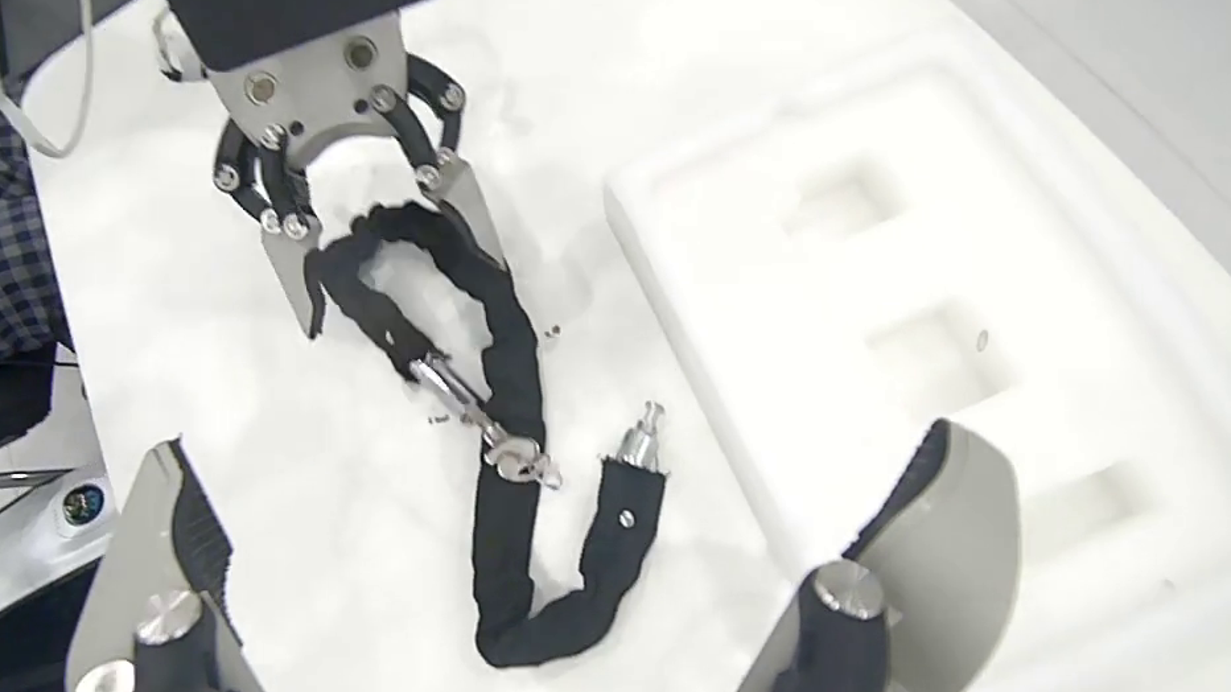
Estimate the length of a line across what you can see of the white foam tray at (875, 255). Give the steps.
True size ~ 30.6 cm
Edge pixels: (819, 82), (1101, 651)
Size in pixels = sqrt((1101 - 819)**2 + (651 - 82)**2) = 635 px
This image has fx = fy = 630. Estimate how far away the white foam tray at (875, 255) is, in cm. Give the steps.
Distance = focal length * true size / size in pixels = 630 * 30.6 / 635 = 30.4 cm
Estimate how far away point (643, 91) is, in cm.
39.8
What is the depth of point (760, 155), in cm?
33.4
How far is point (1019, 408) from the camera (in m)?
0.281
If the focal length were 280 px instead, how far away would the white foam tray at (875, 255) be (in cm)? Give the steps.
Distance = focal length * true size / size in pixels = 280 * 30.6 / 635 = 13.5 cm
